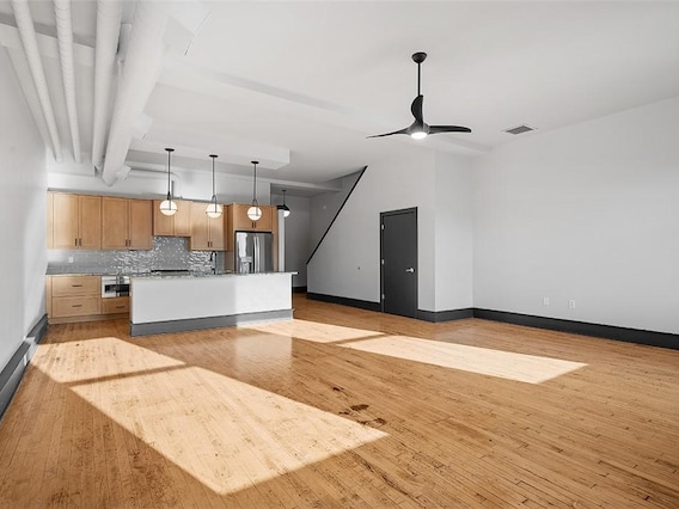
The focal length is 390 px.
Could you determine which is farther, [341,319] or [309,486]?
[341,319]

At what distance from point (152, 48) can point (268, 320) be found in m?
4.89

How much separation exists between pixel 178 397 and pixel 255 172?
20.3 feet

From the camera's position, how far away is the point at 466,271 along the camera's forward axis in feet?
24.8

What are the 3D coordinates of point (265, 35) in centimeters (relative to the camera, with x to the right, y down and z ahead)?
(-65, -195, 352)

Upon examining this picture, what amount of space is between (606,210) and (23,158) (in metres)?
7.58

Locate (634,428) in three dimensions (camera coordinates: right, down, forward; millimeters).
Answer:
(2068, 1220, 2736)

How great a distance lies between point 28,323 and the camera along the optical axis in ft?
16.5

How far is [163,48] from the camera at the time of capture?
308cm

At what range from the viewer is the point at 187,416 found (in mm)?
2977

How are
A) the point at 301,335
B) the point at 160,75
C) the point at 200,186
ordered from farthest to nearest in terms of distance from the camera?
the point at 200,186 → the point at 301,335 → the point at 160,75

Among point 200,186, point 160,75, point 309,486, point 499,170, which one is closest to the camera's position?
point 309,486

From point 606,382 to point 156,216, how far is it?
805 centimetres

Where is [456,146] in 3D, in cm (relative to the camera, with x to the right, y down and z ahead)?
(204, -189, 688)

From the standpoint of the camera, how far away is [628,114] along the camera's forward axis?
538 centimetres

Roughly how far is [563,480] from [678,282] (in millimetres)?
4278

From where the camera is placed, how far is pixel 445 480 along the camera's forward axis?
82.8 inches

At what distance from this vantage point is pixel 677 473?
2168 millimetres

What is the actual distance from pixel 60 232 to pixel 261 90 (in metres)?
5.34

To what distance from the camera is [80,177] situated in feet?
26.0

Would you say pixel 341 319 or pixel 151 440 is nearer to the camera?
pixel 151 440

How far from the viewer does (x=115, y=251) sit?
8.20 metres

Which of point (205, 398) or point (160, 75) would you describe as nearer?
point (205, 398)
